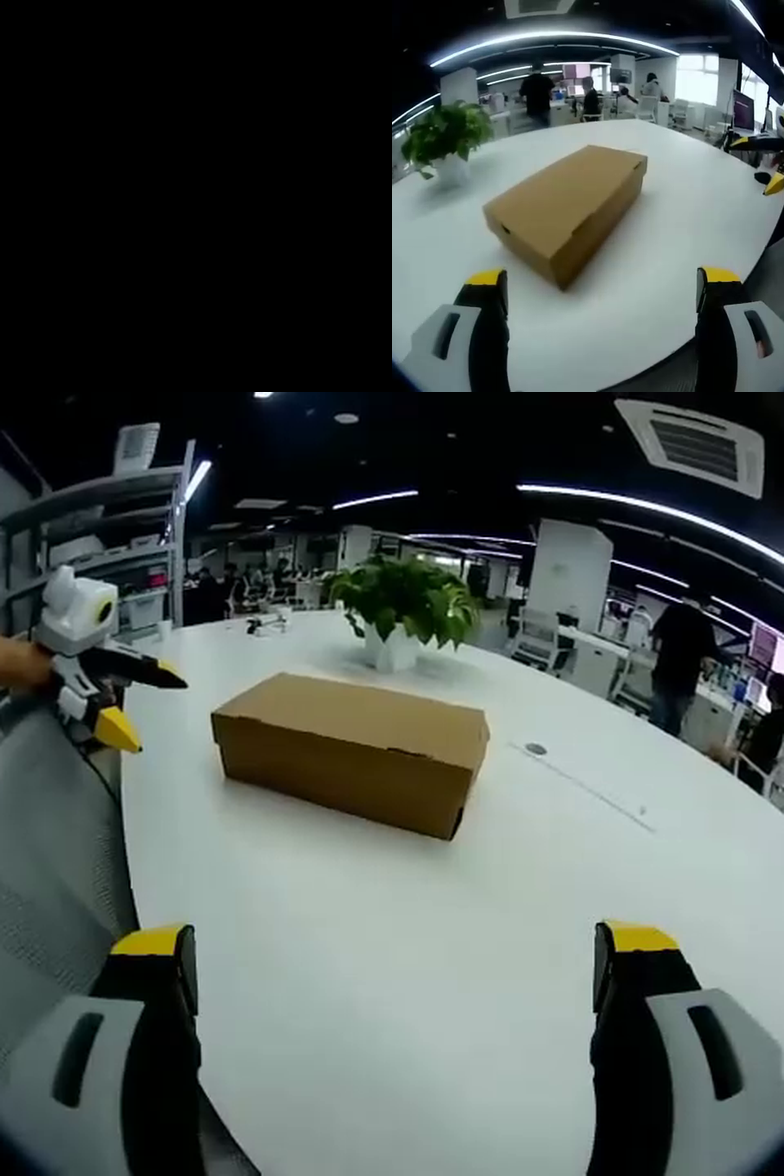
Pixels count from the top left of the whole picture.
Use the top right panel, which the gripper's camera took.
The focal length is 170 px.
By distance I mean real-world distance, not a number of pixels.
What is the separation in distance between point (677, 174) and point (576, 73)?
338.2 cm

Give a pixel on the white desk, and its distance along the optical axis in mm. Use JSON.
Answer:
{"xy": [687, 211], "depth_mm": 330}

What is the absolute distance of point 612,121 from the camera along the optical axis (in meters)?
1.16

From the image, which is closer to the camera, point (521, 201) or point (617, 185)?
point (521, 201)

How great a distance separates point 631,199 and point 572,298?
0.739 ft

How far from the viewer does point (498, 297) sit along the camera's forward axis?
72mm

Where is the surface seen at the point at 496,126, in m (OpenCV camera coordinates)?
(-1.639, -1.194, 2.559)

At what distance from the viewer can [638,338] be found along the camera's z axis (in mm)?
149

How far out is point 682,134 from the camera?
86.3cm

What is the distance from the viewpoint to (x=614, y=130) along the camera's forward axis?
3.042 feet

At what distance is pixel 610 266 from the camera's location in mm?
246

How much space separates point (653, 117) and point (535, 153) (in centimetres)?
283.4

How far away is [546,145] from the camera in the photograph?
746 mm

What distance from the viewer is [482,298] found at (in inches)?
2.61

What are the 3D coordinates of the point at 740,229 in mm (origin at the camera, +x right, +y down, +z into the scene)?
(328, 76, 261)

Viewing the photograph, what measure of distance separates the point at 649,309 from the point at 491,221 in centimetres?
25.5

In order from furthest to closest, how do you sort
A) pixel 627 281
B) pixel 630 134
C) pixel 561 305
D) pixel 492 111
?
pixel 492 111 > pixel 630 134 > pixel 627 281 > pixel 561 305

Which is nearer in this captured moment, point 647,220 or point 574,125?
point 647,220
